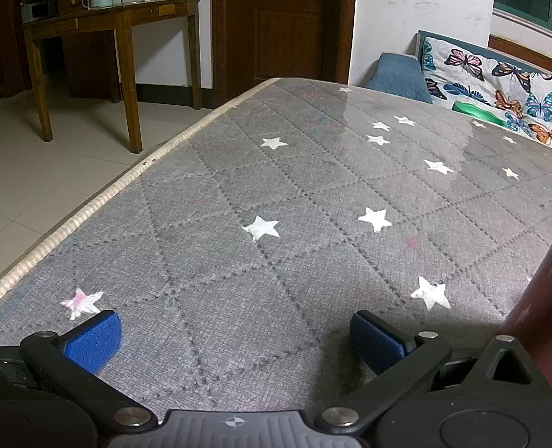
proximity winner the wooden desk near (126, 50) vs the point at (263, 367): point at (263, 367)
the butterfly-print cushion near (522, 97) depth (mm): 1425
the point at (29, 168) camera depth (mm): 1654
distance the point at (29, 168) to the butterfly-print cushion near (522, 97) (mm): 2694
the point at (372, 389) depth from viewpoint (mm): 73
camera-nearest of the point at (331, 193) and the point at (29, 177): point at (331, 193)
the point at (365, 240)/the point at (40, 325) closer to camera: point at (40, 325)
